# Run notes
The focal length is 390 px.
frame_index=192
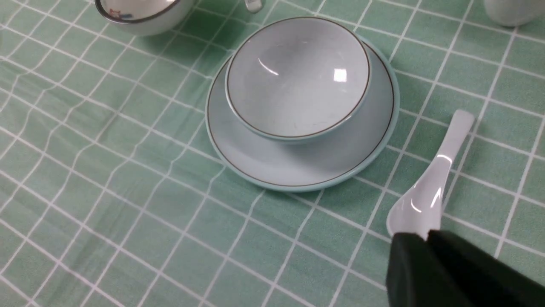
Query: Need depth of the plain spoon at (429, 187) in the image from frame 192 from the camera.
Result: 323 mm
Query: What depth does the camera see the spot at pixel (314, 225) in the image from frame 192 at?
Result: 335 mm
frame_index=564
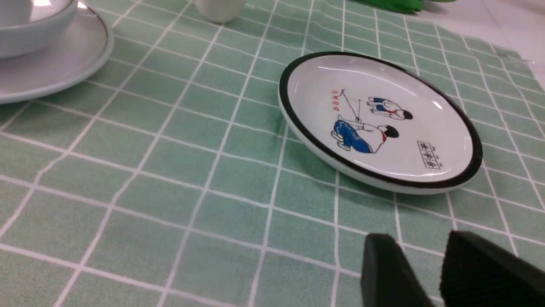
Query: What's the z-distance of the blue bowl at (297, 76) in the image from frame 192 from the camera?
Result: 376 mm
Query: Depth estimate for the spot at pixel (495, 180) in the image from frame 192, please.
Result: 325 mm
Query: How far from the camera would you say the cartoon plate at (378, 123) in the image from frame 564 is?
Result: 364 mm
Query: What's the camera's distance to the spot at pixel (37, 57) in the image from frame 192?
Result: 478 mm
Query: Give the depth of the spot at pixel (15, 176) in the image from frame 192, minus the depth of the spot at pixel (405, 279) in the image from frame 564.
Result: 325 mm
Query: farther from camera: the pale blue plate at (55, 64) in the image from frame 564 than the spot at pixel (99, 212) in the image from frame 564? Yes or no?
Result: Yes
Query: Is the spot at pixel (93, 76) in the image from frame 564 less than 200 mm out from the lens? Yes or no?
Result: No
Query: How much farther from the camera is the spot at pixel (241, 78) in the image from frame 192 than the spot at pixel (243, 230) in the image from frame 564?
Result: 114 mm
